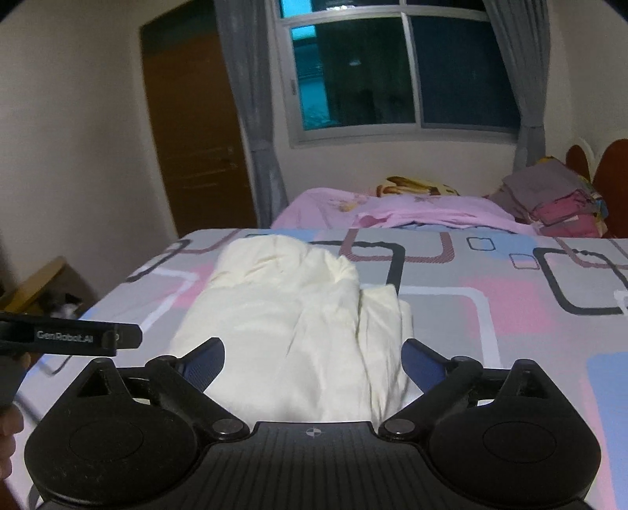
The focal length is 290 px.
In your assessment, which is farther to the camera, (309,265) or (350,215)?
(350,215)

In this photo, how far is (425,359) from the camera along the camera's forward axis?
104 millimetres

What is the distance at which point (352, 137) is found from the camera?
1854 mm

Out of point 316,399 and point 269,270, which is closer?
point 316,399

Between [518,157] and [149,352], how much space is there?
2227 mm

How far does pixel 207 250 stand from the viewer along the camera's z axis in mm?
726

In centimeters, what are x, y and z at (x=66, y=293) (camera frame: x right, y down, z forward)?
(-156.5, 14.1, 136.5)

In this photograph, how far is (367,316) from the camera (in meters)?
0.324

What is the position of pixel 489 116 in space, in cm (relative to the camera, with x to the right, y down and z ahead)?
(121.5, -107.1, 155.8)

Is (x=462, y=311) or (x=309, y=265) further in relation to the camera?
(x=462, y=311)

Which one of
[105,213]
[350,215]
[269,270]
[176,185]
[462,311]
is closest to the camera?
[269,270]

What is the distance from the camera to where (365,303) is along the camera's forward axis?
1.159 feet

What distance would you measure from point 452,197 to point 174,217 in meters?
2.290

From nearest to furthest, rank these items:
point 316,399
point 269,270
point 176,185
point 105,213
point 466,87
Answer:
point 316,399 → point 269,270 → point 466,87 → point 105,213 → point 176,185

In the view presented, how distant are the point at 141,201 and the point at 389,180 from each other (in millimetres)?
2015

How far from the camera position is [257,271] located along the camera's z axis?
1.249ft

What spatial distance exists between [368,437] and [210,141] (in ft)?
7.668

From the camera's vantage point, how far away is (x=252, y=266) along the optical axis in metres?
0.391

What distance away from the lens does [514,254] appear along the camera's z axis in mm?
540

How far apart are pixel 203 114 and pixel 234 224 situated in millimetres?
925

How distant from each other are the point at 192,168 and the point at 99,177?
0.785 metres

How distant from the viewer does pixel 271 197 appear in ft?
6.559

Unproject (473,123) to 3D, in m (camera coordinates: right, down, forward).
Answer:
(1.102, -1.013, 1.616)
